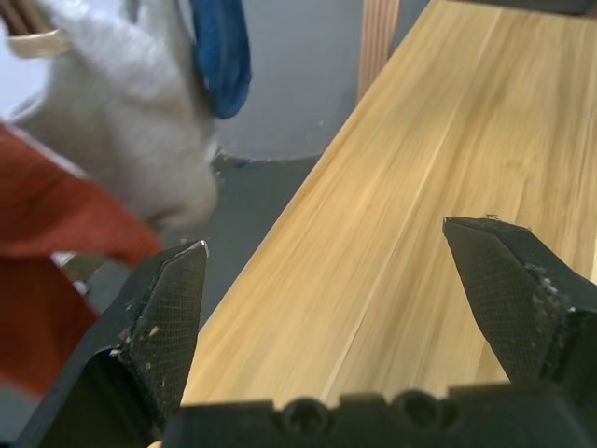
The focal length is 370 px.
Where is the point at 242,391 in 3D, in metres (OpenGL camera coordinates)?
(-0.036, -0.108, -0.234)

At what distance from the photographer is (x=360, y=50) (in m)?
0.51

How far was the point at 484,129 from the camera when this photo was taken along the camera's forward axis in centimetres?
37.1

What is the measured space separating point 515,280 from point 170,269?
0.235 ft

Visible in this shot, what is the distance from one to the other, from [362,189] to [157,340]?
277mm

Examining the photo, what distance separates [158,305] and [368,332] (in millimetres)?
205

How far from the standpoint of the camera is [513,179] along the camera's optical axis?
331 millimetres

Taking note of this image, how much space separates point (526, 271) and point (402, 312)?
20.0 cm

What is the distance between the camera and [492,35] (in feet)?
1.57

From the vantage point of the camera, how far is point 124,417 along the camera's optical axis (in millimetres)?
63

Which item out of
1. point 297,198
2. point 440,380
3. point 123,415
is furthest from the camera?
point 297,198

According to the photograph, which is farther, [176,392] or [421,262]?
[421,262]

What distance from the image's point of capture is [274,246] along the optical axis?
296mm

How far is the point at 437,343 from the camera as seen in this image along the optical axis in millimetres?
246

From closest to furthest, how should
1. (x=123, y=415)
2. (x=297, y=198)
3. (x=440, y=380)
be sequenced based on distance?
(x=123, y=415), (x=440, y=380), (x=297, y=198)

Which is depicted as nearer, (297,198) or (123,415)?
(123,415)

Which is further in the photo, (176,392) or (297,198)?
(297,198)

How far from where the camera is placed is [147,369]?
65mm

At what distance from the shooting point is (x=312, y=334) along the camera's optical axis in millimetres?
253

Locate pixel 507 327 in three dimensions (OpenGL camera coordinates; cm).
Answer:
(4.4, -2.2, -7.6)

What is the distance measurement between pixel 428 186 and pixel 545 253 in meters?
0.27

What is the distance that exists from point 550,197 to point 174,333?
1.133 feet

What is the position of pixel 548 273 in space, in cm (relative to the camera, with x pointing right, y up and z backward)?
(4.6, -1.0, -6.7)
